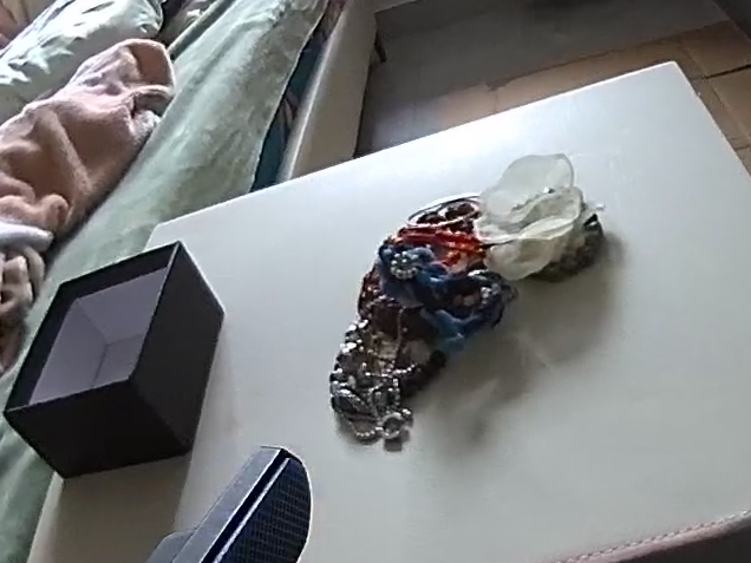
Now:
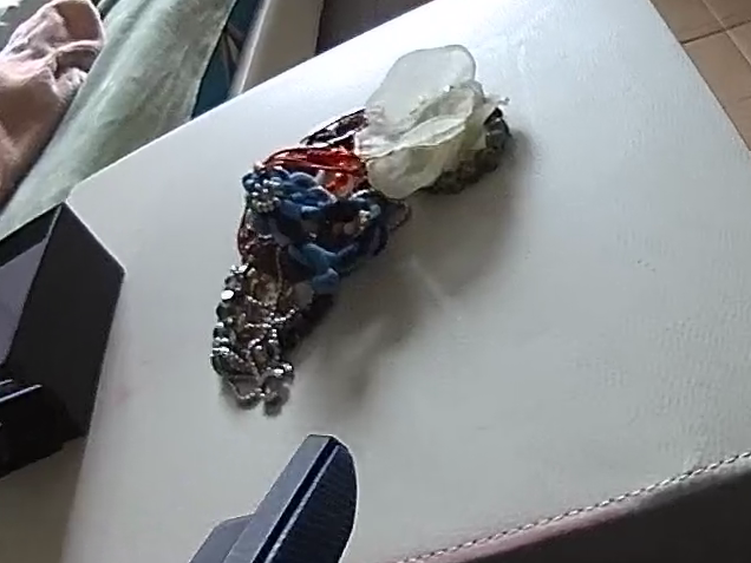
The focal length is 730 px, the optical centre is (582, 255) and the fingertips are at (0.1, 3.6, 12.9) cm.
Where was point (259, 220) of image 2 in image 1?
[390, 284]
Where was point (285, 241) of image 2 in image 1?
[415, 306]
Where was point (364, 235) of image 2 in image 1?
[486, 308]
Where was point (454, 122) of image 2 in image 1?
[562, 221]
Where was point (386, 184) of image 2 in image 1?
[502, 267]
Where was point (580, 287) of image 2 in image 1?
[667, 363]
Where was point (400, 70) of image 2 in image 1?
[514, 172]
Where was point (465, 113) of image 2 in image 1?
[572, 216]
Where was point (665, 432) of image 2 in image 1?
[740, 476]
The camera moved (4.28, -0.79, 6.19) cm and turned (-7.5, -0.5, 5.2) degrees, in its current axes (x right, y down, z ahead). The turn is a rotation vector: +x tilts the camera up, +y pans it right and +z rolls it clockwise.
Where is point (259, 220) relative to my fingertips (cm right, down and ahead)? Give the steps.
In image 1: (390, 284)
Lens distortion: too large to triangulate
Estimated depth ~ 27.9 cm
Right of the camera ~ -13.3 cm
Down from the camera ~ -1.5 cm
From the fingertips = (right, down, depth) - fingertips = (-13.3, -1.5, 27.9) - (0.1, 3.6, 12.9) = (-13.4, -5.1, 15.0) cm
Would the fingertips close on that exact spot? no
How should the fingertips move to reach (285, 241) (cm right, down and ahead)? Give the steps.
In image 1: (415, 306)
Lens distortion: too large to triangulate
Estimated depth ~ 28.5 cm
Right of the camera ~ -12.3 cm
Down from the camera ~ -0.6 cm
From the fingertips = (right, down, depth) - fingertips = (-12.3, -0.6, 28.5) - (0.1, 3.6, 12.9) = (-12.4, -4.2, 15.6) cm
Would the fingertips close on that exact spot? no
